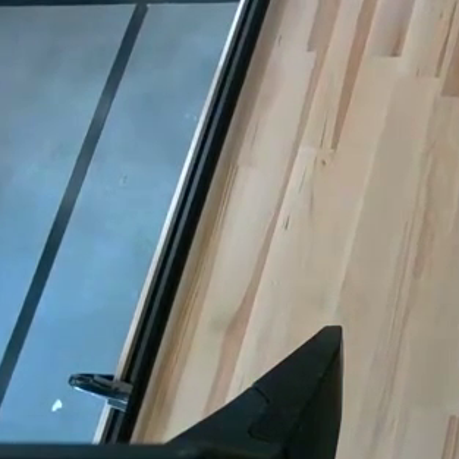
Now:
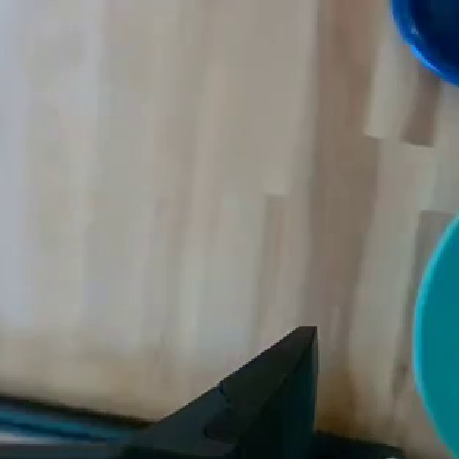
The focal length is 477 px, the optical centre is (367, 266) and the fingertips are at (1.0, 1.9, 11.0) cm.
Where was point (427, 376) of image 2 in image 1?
out of view
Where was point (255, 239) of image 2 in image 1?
[436, 451]
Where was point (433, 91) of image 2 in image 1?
out of view
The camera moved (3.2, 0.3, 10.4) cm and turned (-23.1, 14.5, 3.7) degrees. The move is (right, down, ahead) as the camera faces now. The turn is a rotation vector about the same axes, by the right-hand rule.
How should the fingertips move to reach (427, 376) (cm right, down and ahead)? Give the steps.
Match in image 1: out of view, so can't triangulate
Estimated depth ≈ 29.6 cm
Right of the camera = (x - centre x) * depth / focal length = (427 - 367) * 29.6 / 477 = 3.7 cm
Down from the camera = (y - centre y) * depth / focal length = (376 - 266) * 29.6 / 477 = 6.8 cm
Offset = (right, down, depth) - fingertips = (3.7, 6.8, 29.6) - (1.0, 1.9, 11.0) = (2.7, 4.9, 18.6) cm
Between the fingers? no
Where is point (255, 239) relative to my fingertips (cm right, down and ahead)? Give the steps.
Match in image 1: (436, 451)
Lens distortion: small
With the camera's turn undone = (436, 451) rotated by (23.1, -14.5, -3.7) degrees = (317, 248)
Parallax in x = 317 - 255 = 62 px
Pixels from centre = 317 - 367 = -50 px
Depth = (focal length * move right - pixels from centre * move ahead) / parallax = (477 * 3.2 - (-50) * 10.4) / 62 = (1526.4 - (-520)) / 62 = 2046.4 / 62 = 33.0 cm
Right of the camera = (x - centre x) * depth / focal length = (255 - 367) * 33.0 / 477 = -7.7 cm
Down from the camera = (y - centre y) * depth / focal length = (239 - 266) * 33.0 / 477 = -1.9 cm
Offset = (right, down, depth) - fingertips = (-7.7, -1.9, 33.0) - (1.0, 1.9, 11.0) = (-8.7, -3.8, 22.0) cm
Between the fingers? no
